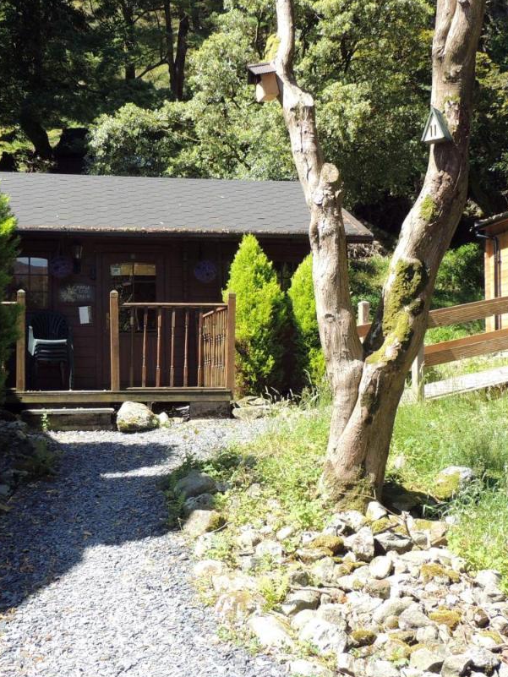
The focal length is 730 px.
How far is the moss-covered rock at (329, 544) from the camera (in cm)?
424.6
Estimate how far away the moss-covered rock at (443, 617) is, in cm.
356.2
